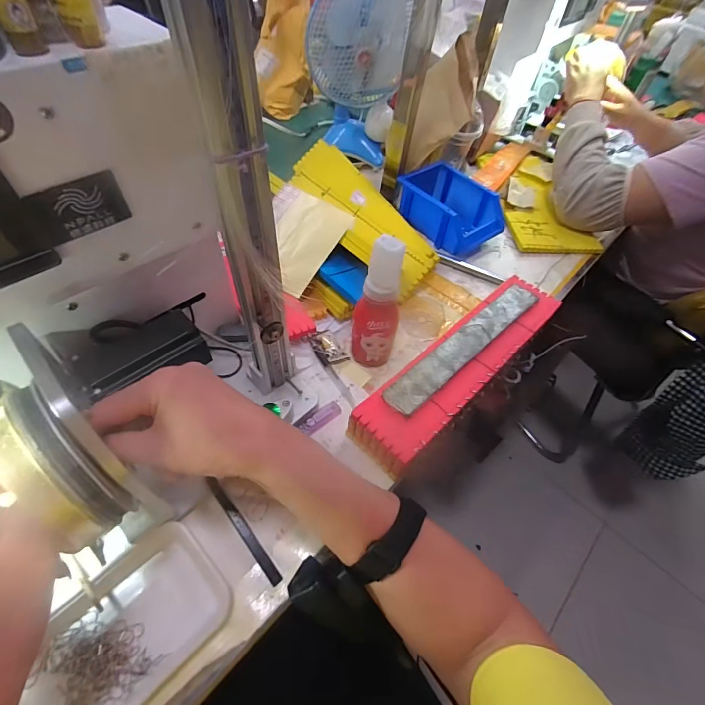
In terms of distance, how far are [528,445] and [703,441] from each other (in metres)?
0.528

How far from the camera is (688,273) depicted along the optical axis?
2.337ft

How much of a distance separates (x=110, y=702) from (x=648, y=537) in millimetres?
1375

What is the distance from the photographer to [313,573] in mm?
305

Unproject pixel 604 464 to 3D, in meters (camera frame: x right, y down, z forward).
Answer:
(0.748, 0.333, 1.131)

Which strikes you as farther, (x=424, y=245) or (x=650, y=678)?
(x=650, y=678)

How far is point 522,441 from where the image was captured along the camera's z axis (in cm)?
125.7

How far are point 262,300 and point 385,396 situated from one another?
17.2 cm

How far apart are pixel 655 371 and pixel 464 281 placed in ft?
1.743

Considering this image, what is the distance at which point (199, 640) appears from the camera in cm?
34.0

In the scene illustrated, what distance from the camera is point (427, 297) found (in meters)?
0.619

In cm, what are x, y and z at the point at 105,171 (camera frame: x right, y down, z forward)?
(-18.0, -13.3, 27.8)

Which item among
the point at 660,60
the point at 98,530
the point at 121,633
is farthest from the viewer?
the point at 660,60

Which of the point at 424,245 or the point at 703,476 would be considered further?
the point at 703,476

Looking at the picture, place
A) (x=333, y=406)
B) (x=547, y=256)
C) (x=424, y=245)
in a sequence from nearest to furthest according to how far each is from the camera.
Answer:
(x=333, y=406) → (x=424, y=245) → (x=547, y=256)

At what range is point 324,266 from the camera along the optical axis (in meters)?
0.559

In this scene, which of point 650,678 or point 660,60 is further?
point 650,678

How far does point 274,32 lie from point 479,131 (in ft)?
2.078

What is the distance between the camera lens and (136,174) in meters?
0.292

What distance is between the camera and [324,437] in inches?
18.12

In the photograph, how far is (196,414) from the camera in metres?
0.257

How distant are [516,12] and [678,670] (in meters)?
1.830

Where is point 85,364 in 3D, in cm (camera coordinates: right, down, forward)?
(-25.3, 1.1, 36.1)
